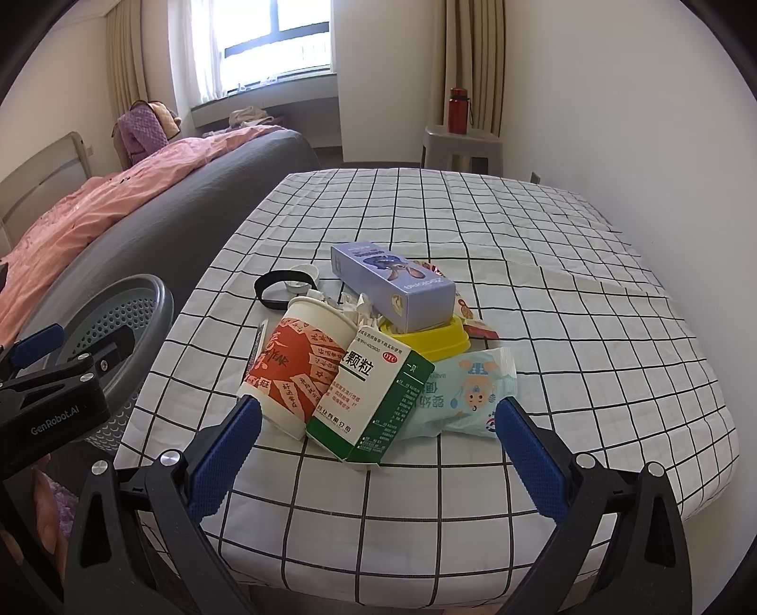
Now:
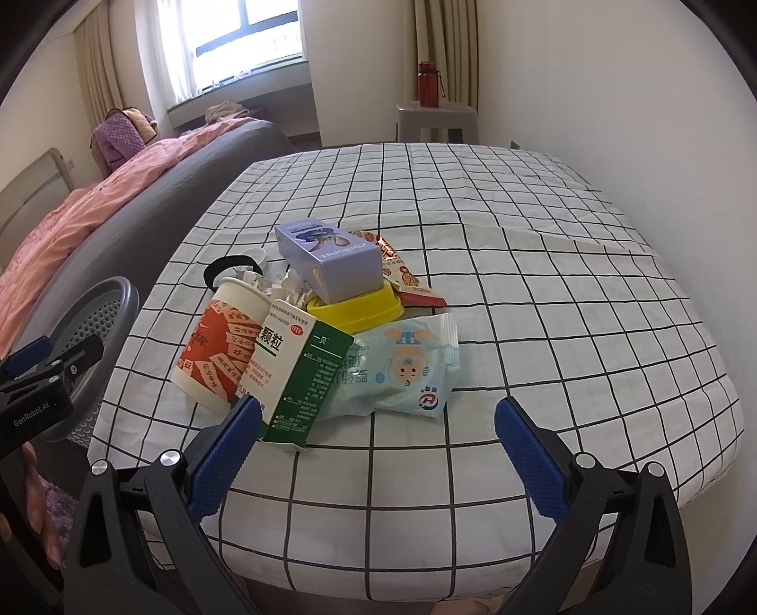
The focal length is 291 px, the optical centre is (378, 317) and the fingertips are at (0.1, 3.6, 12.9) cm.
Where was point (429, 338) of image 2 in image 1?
[495, 369]
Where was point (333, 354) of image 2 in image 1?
[418, 380]
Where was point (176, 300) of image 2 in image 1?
[220, 308]
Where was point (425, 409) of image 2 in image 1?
[491, 431]
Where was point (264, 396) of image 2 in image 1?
[349, 419]
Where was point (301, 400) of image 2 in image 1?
[386, 423]
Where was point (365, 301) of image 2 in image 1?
[441, 332]
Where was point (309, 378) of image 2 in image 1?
[396, 403]
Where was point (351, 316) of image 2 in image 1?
[429, 345]
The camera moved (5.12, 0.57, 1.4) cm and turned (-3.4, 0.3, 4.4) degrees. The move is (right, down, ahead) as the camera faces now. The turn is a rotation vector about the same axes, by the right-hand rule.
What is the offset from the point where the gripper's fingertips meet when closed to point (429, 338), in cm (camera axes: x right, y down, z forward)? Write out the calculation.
Same point in image 1: (495, 369)
Lens distortion: too large to triangulate
Depth by eye ≈ 17.7 cm
Right of the camera = (x - centre x) · depth / focal length = (429 - 378) · 17.7 / 291 = 3.1 cm
Down from the camera = (y - centre y) · depth / focal length = (338 - 317) · 17.7 / 291 = 1.3 cm
From the fingertips = (right, down, depth) - fingertips = (3.1, 1.3, 17.7) - (0.1, 3.6, 12.9) = (3.0, -2.3, 4.8) cm
Between the fingers? no
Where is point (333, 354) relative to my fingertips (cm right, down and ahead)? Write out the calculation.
Same point in image 1: (418, 380)
Lens distortion: small
Corrected for the turn = (418, 380) rotated by (3.4, -0.3, -4.4) degrees = (420, 359)
Disparity in x = 420 - 333 = 87 px
Pixels from centre = 420 - 378 = 42 px
Depth = (focal length · move right - pixels from centre · move ahead) / disparity = (291 · 5.12 - 42 · 1.4) / 87 = (1489.92 - 58.8) / 87 = 1431.12 / 87 = 16.4 cm
Right of the camera = (x - centre x) · depth / focal length = (333 - 378) · 16.4 / 291 = -2.5 cm
Down from the camera = (y - centre y) · depth / focal length = (354 - 317) · 16.4 / 291 = 2.1 cm
From the fingertips = (right, down, depth) - fingertips = (-2.5, 2.1, 16.4) - (0.1, 3.6, 12.9) = (-2.6, -1.5, 3.5) cm
Between the fingers? no
